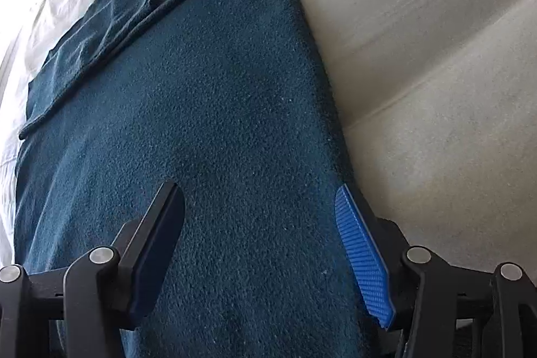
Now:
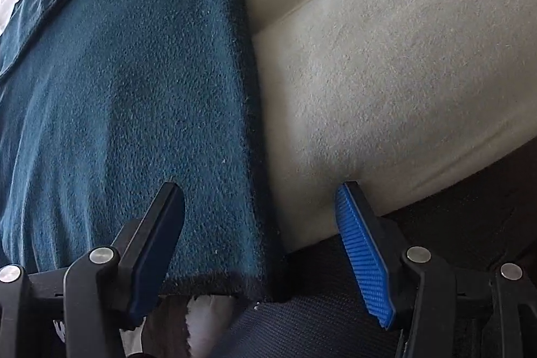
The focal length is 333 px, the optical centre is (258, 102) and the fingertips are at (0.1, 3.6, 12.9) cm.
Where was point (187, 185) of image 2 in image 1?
[269, 288]
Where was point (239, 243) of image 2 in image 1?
[331, 352]
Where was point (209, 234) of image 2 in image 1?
[293, 340]
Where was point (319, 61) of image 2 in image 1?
[428, 169]
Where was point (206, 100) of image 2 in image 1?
[293, 200]
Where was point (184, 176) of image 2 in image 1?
[265, 280]
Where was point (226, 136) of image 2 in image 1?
[324, 244]
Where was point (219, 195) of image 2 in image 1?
[312, 304]
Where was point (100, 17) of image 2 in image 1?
[152, 85]
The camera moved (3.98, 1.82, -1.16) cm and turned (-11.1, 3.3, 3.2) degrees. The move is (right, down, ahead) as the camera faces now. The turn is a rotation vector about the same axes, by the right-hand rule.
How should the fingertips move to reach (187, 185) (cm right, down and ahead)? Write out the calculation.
Same point in image 1: (269, 288)
Lens distortion: large, but it has little effect on this depth
Corrected for the turn = (269, 288) rotated by (11.1, -3.3, -3.2) degrees = (257, 210)
Shift in x = 257 − 187 = 70 px
Pixels from centre = 257 − 258 = -1 px
Depth = (focal length × move right − pixels from centre × move ahead) / shift = (333 × 3.98 − (-1) × (-1.16)) / 70 = (1325.34 − 1.16) / 70 = 1324.18 / 70 = 18.9 cm
Right of the camera ≈ -4.2 cm
Down from the camera ≈ 4.9 cm
From the fingertips = (right, down, depth) − fingertips = (-4.2, 4.9, 18.9) − (0.1, 3.6, 12.9) = (-4.3, 1.3, 6.0) cm
Between the fingers? no
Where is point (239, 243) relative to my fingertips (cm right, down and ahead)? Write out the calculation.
Same point in image 1: (331, 352)
Lens distortion: too large to triangulate
Depth ≈ 15.5 cm
Right of the camera ≈ -0.9 cm
Down from the camera ≈ 7.0 cm
From the fingertips = (right, down, depth) − fingertips = (-0.9, 7.0, 15.5) − (0.1, 3.6, 12.9) = (-1.0, 3.4, 2.6) cm
Between the fingers? no
